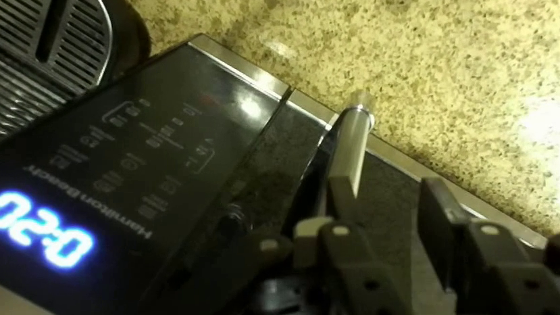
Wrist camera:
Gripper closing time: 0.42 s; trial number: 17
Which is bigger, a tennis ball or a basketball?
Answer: A basketball is bigger than a tennis ball.
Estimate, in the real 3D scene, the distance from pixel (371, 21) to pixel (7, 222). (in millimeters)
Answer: 264 mm
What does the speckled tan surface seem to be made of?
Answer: It seems to be made of granite or a similar speckled stone.
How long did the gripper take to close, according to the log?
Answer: The gripper took 0.42 s to close.
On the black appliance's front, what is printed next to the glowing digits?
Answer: The brand name Hamilton Beach is printed next to the glowing digits.
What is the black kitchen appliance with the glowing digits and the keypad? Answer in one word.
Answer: Microwave
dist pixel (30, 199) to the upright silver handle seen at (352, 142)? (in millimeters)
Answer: 147 mm
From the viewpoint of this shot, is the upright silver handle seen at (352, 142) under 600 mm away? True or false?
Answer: true
